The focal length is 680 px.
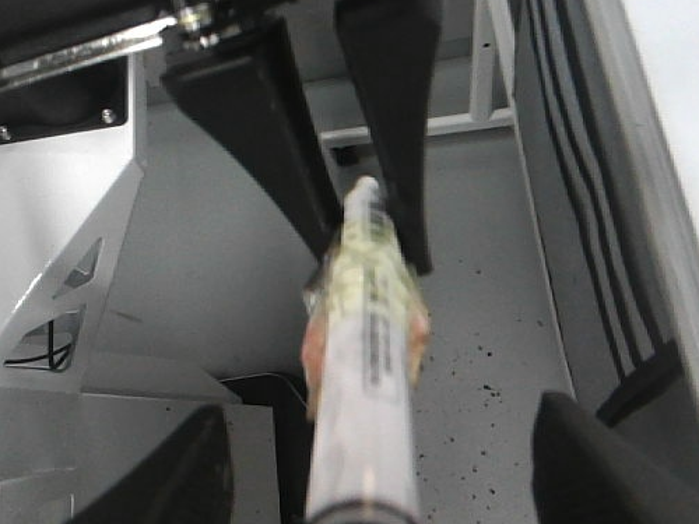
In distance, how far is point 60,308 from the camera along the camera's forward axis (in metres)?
0.52

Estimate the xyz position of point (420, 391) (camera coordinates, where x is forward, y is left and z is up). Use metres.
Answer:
(1.114, -0.116, -0.213)

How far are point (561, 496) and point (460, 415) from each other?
3.335 ft

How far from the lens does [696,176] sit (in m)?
0.28

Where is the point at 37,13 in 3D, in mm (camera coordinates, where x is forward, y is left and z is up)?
(147, 64, 51)

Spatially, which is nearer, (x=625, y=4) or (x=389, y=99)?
(x=389, y=99)

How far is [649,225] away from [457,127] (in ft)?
3.22

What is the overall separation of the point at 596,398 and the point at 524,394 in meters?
0.54

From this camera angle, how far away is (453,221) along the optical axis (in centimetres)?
123.2

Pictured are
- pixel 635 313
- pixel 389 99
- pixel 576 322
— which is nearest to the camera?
pixel 389 99

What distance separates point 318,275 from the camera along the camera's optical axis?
0.15 m

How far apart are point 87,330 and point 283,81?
481mm

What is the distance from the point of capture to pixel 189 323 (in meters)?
1.25

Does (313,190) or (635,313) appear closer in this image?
(313,190)

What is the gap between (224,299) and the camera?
125.5 cm

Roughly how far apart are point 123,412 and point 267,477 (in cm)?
28.7

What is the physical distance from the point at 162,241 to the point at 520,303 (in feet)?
2.23

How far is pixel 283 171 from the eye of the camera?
155 millimetres

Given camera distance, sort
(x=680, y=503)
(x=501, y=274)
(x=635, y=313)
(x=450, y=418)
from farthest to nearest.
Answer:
1. (x=501, y=274)
2. (x=450, y=418)
3. (x=635, y=313)
4. (x=680, y=503)

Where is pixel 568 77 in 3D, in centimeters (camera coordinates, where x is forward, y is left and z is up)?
(48.6, -15.7, 13.2)

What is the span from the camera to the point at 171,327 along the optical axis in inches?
49.16

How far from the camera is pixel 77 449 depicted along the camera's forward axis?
578 mm

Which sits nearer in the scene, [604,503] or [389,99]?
[604,503]
